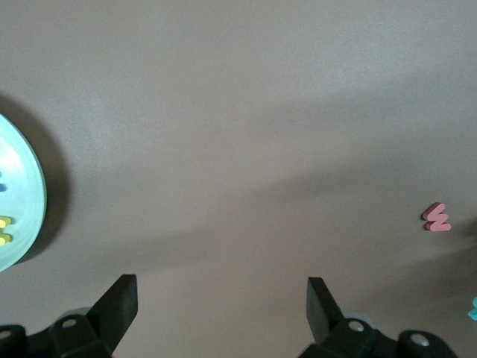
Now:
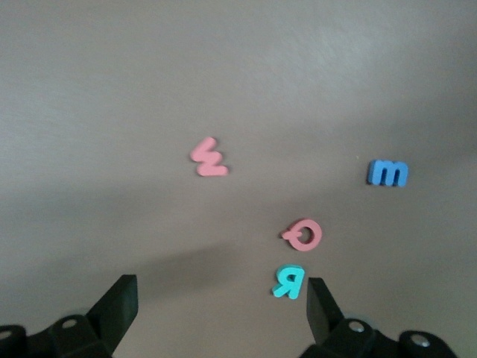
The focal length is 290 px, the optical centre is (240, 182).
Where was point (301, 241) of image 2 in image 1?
out of view
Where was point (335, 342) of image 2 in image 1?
on the gripper
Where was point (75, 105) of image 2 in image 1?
[347, 183]
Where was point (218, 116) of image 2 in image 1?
[445, 187]
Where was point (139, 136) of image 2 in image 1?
[387, 203]
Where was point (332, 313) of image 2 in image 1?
on the gripper
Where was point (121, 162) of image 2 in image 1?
[372, 222]
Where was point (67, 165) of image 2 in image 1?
[334, 225]
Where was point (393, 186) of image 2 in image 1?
out of view
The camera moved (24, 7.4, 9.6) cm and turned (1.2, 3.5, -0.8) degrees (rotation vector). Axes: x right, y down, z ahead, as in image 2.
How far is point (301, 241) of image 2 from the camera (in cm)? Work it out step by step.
Match in image 1: out of view, so can't triangulate
Depth by eye ≈ 28.9 cm
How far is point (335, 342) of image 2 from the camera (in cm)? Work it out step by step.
Match in image 1: it moves with the camera, so can't triangulate
Depth by eye ≈ 9.7 cm
